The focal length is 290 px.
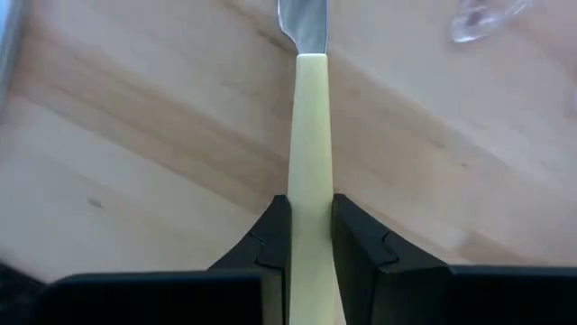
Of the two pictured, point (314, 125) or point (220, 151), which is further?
point (220, 151)

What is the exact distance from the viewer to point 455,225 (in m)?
0.126

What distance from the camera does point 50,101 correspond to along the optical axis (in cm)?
11.3

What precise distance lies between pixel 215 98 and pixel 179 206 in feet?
0.154

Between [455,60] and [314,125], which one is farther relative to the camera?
[455,60]

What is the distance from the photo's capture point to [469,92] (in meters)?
0.115

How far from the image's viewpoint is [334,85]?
0.114 metres

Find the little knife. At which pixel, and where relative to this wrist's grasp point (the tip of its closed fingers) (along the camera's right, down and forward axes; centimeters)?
(309, 117), offset (-0.3, -3.2, -1.6)

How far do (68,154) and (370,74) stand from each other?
124mm

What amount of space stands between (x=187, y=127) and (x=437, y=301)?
0.102m

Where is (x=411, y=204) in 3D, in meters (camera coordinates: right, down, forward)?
(0.053, 0.019, 0.124)

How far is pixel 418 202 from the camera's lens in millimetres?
124

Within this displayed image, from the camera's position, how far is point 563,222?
4.97 inches

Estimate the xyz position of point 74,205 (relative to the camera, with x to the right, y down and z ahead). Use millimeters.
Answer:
(-89, 19, 121)

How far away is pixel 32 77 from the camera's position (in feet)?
0.364

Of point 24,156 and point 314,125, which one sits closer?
point 314,125

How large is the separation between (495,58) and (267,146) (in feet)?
0.314

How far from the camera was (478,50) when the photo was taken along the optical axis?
112 mm
